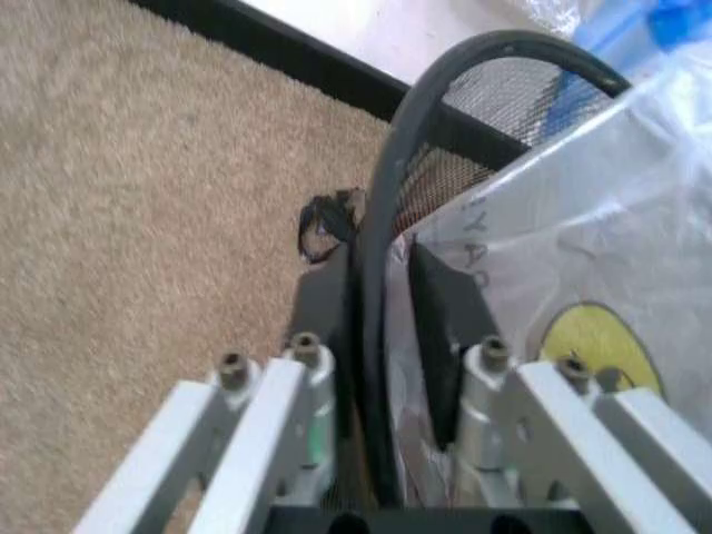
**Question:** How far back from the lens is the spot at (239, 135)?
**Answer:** Approximately 0.389 metres.

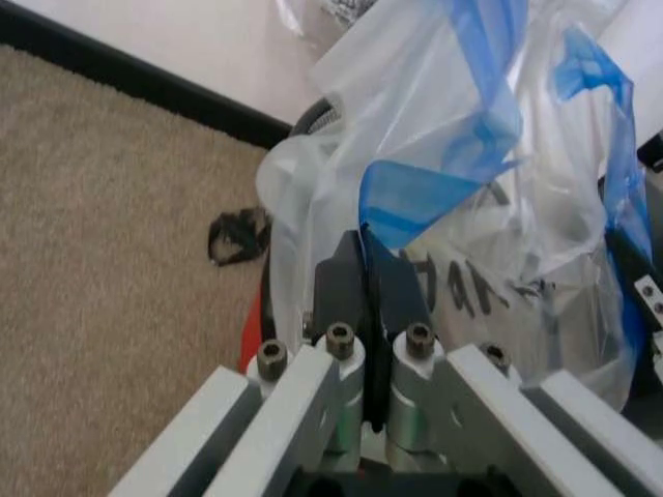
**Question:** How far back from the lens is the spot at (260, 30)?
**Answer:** Approximately 0.422 metres.

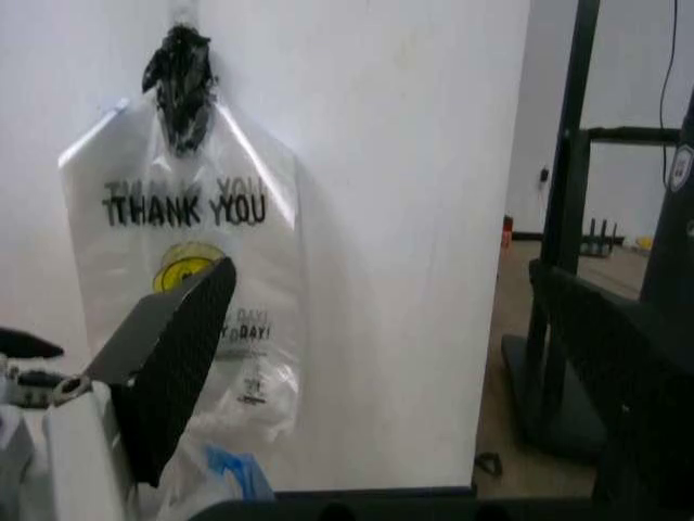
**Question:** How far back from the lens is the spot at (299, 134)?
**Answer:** Approximately 0.534 metres.

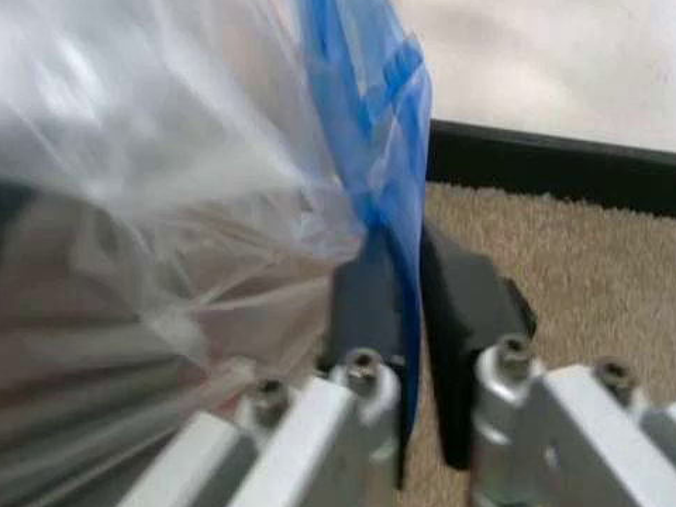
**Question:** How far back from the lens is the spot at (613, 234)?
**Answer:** Approximately 0.381 metres.

